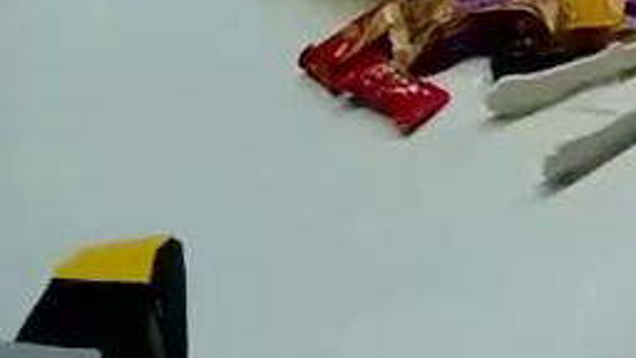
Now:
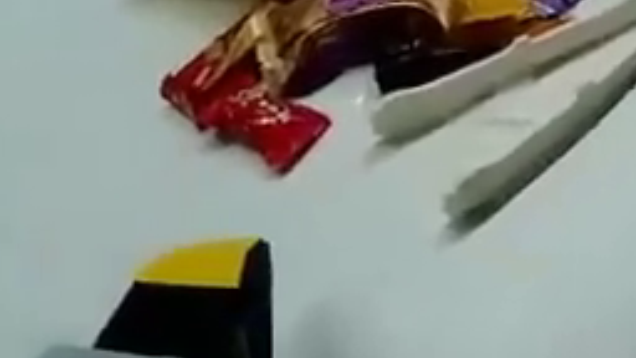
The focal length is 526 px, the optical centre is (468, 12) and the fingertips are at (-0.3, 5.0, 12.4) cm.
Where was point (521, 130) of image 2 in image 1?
[608, 117]
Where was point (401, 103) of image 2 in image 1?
[511, 87]
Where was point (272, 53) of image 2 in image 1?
[403, 38]
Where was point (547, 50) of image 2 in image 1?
[635, 57]
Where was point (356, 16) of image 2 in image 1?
[479, 14]
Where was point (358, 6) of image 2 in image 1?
[482, 6]
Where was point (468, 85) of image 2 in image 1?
[567, 79]
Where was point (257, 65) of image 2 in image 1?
[389, 46]
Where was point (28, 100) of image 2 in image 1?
[160, 60]
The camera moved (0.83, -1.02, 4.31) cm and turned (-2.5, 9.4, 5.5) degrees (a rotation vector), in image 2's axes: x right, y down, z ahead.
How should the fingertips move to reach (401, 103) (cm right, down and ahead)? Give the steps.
Same point in image 1: (511, 87)
Lens distortion: small
Corrected for the turn = (511, 87) rotated by (2.5, -9.4, -5.5) degrees = (430, 63)
Shift in y = 63 − 103 = -40 px
Pixels from centre = 63 − 12 = 51 px
Depth = (focal length × move down − pixels from centre × move ahead) ÷ shift = (526 × (-1.02) − 51 × 4.31) ÷ (-40) = (-536.52 − 219.81) ÷ (-40) = -756.33 ÷ (-40) = 18.9 cm
Right of the camera = (x − centre x) × depth ÷ focal length = (401 − 468) × 18.9 ÷ 526 = -2.4 cm
Down from the camera = (y − centre y) × depth ÷ focal length = (103 − 12) × 18.9 ÷ 526 = 3.3 cm
From the fingertips = (right, down, depth) − fingertips = (-2.4, 3.3, 18.9) − (-0.3, 5.0, 12.4) = (-2.1, -1.7, 6.5) cm
Between the fingers? no
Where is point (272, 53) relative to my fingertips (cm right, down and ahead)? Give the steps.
Same point in image 1: (403, 38)
Lens distortion: too large to triangulate
Depth by eye ≈ 20.5 cm
Right of the camera ≈ -8.1 cm
Down from the camera ≈ 1.7 cm
From the fingertips = (right, down, depth) − fingertips = (-8.1, 1.7, 20.5) − (-0.3, 5.0, 12.4) = (-7.8, -3.3, 8.1) cm
Between the fingers? no
